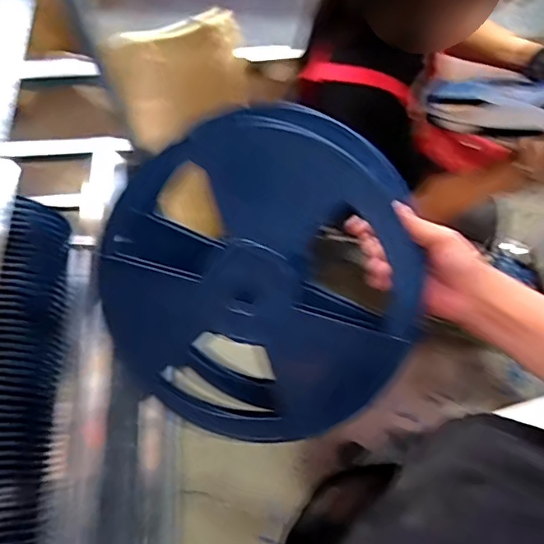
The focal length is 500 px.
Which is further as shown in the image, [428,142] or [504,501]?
[428,142]

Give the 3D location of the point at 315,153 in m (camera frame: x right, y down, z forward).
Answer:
(0.039, -0.107, 0.447)

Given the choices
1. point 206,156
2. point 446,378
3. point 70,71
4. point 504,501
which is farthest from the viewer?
point 446,378

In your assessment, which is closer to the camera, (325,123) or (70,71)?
(325,123)

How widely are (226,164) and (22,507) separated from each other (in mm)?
829

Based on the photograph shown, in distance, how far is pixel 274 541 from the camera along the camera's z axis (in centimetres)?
122.0

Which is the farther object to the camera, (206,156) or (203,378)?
(203,378)

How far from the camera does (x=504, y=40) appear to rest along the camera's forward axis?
94.7 cm

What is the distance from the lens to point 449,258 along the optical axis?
0.452 meters

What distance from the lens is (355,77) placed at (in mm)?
723

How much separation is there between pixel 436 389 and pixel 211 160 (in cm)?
108.9

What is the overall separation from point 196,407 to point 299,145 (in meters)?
0.289

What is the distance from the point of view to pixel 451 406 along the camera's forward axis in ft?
4.291

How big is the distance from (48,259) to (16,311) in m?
0.145

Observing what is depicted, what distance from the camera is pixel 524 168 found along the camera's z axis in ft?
2.713

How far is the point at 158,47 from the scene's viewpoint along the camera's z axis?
3.562 ft

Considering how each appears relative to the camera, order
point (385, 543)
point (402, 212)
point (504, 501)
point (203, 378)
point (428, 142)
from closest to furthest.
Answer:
1. point (504, 501)
2. point (385, 543)
3. point (402, 212)
4. point (203, 378)
5. point (428, 142)

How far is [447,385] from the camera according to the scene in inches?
53.00

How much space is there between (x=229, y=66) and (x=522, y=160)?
0.707 metres

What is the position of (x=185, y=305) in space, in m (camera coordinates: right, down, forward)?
(-0.095, 0.037, 0.545)

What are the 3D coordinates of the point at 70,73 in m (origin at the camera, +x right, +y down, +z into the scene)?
(-0.322, -0.317, 0.790)

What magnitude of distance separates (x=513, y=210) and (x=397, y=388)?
61.5 centimetres

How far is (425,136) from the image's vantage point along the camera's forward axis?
1007 millimetres
